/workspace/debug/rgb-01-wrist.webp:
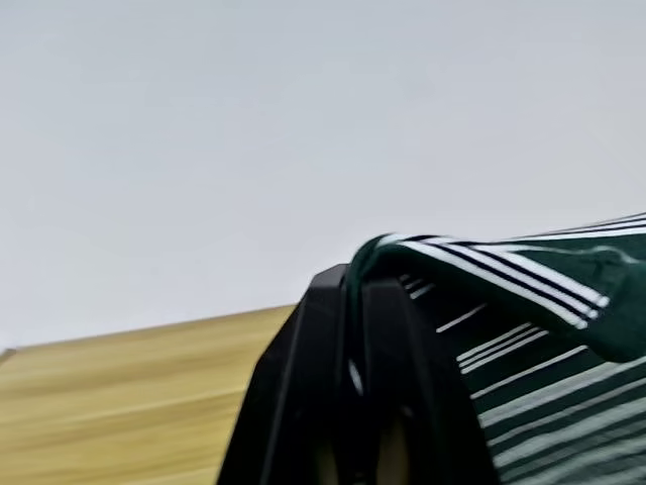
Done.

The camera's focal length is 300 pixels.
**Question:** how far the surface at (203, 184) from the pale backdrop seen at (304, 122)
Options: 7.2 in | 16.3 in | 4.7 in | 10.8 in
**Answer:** 7.2 in

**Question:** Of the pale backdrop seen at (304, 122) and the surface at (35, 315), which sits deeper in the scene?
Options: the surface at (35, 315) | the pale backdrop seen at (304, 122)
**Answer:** the surface at (35, 315)

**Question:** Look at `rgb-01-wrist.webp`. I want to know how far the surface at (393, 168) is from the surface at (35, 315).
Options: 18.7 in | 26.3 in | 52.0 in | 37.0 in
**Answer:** 26.3 in

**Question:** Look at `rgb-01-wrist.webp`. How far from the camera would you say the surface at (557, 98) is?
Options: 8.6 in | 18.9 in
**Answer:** 18.9 in

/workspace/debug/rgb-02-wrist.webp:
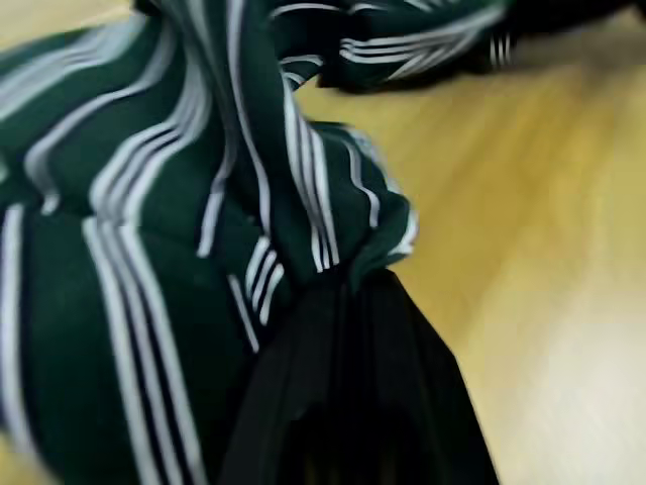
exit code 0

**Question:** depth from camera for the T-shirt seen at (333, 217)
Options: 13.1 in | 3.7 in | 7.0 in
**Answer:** 3.7 in

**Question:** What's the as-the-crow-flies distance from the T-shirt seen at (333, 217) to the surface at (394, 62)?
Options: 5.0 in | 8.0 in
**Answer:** 5.0 in

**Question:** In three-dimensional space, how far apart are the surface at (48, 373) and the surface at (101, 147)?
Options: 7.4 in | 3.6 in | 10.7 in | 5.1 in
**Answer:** 3.6 in

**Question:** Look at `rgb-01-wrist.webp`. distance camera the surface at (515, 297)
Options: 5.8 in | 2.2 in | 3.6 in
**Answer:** 3.6 in

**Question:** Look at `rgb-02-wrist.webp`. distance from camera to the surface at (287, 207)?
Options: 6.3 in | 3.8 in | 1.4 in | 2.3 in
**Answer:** 3.8 in

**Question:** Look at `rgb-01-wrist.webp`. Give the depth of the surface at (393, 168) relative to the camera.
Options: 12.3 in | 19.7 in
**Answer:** 19.7 in

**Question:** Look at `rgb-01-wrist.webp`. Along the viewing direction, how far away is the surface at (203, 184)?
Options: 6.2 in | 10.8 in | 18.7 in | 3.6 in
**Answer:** 18.7 in

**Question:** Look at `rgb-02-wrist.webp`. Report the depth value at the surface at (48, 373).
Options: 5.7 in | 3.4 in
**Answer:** 3.4 in

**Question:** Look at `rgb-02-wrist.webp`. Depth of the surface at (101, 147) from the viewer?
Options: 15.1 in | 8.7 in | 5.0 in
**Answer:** 5.0 in

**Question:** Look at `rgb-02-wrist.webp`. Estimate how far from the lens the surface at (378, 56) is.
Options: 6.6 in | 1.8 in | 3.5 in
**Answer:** 6.6 in

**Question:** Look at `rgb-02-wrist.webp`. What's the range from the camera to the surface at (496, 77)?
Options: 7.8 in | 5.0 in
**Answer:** 7.8 in

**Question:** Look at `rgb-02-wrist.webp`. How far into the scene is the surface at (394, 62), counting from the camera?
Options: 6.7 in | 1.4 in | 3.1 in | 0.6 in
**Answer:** 6.7 in

